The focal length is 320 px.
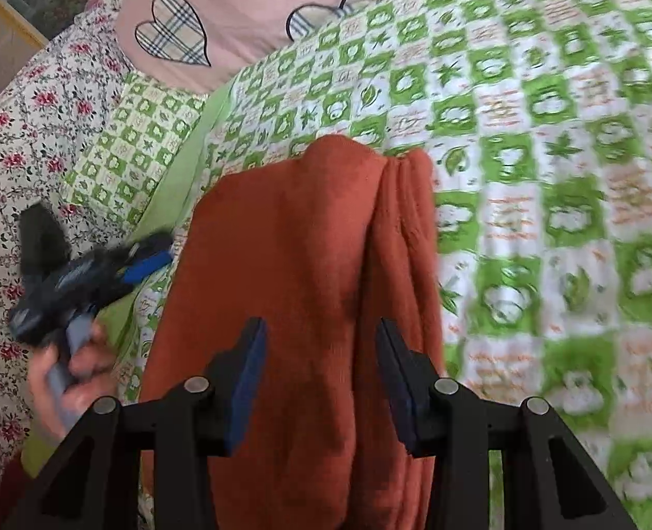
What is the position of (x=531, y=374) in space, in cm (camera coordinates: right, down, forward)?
(9.7, 5.3, 12.2)

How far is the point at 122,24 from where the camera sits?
1.476 feet

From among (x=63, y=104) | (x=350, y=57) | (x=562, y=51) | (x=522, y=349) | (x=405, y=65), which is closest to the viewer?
(x=522, y=349)

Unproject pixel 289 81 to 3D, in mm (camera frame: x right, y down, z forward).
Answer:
(-49, -249, 382)

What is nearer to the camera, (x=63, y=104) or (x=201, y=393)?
(x=201, y=393)

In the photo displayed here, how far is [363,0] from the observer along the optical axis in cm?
32.5

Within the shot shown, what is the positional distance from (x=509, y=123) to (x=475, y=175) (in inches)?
2.14

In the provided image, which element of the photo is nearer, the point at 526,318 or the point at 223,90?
the point at 526,318

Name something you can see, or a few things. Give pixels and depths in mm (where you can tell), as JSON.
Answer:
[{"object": "rust-orange garment", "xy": [301, 275]}, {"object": "green-and-white checked cover", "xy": [581, 151], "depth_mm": 143}]

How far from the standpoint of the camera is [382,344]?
0.362 feet

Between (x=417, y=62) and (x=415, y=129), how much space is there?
0.084 m

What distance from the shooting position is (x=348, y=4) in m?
0.338

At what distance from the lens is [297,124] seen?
33.6cm

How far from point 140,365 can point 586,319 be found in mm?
423

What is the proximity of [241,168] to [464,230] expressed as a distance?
0.293 metres

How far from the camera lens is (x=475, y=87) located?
8.11 inches

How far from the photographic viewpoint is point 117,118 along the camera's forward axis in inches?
21.28

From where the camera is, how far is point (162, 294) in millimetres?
375
